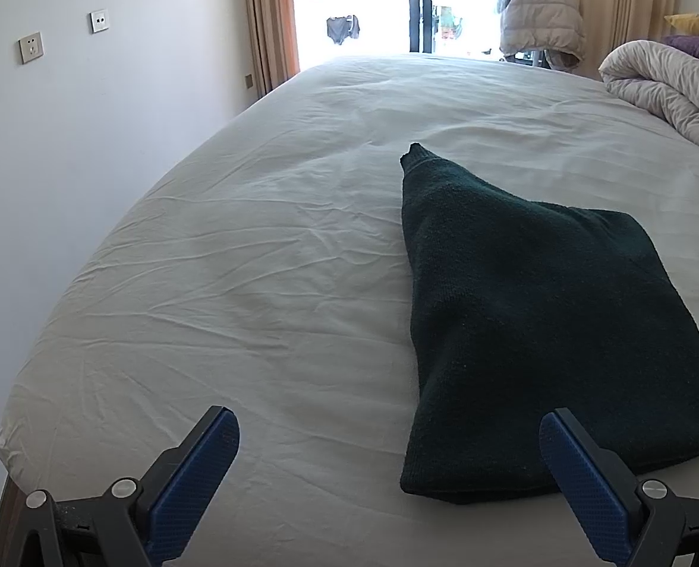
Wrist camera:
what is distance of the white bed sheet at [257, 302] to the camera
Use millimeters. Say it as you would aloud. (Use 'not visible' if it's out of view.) two hundred ninety-eight millimetres
